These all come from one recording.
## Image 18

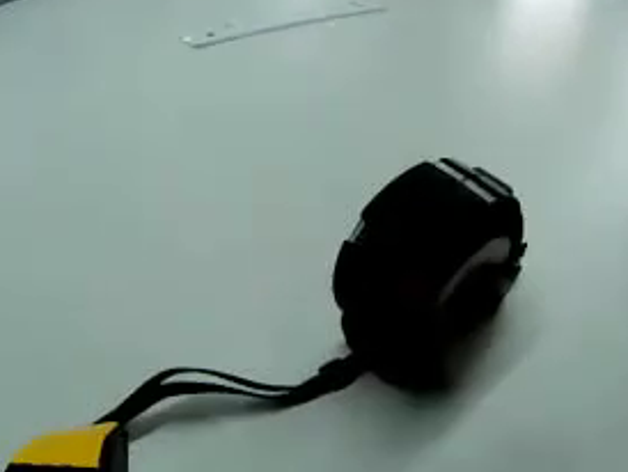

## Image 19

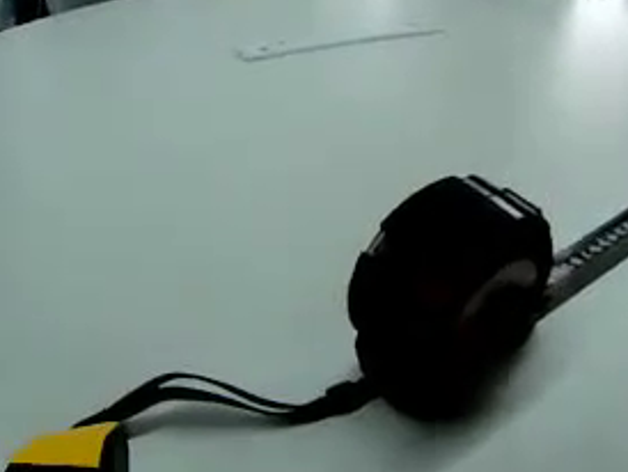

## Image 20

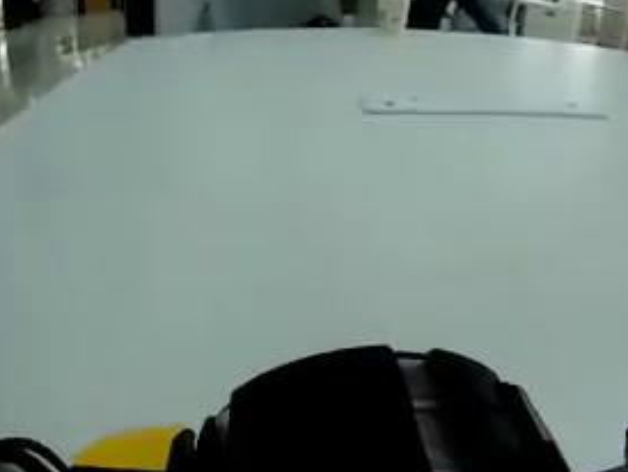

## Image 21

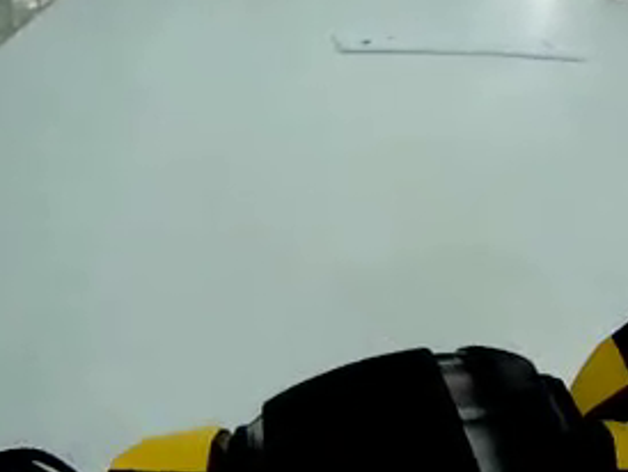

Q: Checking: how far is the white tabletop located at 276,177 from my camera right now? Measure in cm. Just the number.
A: 29.4
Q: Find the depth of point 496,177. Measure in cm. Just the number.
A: 29.7
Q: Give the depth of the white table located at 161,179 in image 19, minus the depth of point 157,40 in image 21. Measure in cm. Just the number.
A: -16.2
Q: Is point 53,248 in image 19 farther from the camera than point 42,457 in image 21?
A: Yep.
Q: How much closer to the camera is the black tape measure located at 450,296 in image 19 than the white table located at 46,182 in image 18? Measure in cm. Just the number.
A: 17.9
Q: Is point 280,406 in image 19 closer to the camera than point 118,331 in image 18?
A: Yep.
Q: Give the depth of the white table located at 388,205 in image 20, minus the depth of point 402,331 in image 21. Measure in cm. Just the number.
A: 12.3
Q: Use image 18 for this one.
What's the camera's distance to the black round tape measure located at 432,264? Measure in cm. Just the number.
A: 16.9
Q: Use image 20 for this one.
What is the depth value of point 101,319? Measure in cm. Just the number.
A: 23.6
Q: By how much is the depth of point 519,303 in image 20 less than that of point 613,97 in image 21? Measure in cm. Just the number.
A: 18.4
